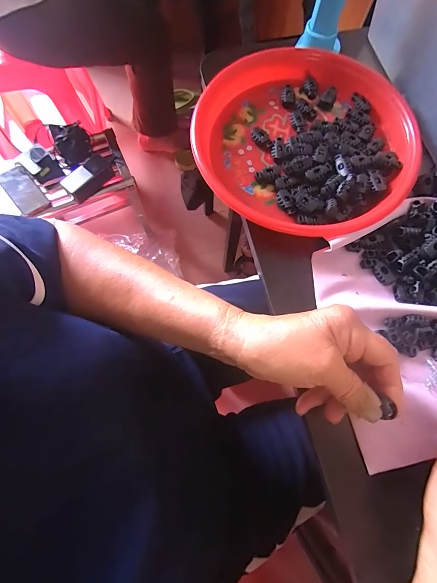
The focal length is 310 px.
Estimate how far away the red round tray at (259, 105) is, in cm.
34.1
